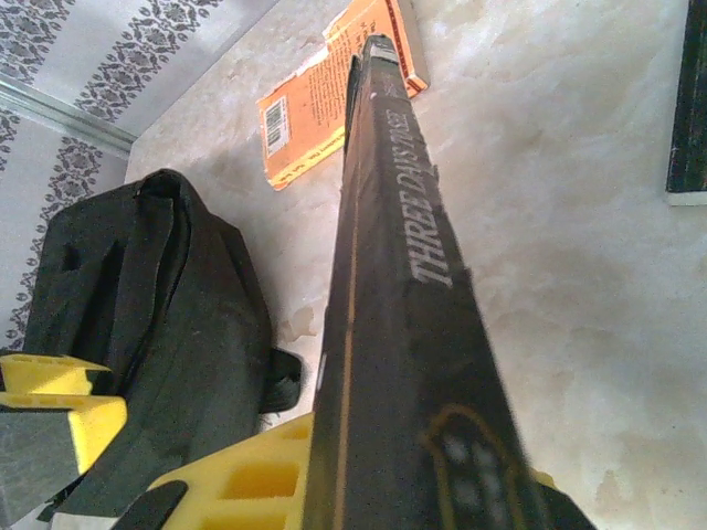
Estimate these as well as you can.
Give the depth of the spot at column 178, row 481 relative to the camera.

6.4 centimetres

If I'm looking through this camera, how far away is the spot at column 86, row 208?

52.7 centimetres

Determine whether the spot at column 167, row 91 is positioned farther from the camera than the spot at column 566, row 131. True or false?

true

Camera-to-spot at column 609, row 91 range?

23.2 centimetres

In this picture, how far from the camera is the spot at column 119, row 128?

83.1 centimetres

How far off is the spot at column 92, row 440 from whoever took this picture?

22.3 centimetres

What's the distance between the spot at column 167, row 91 and the spot at column 86, row 208?

31.3 centimetres

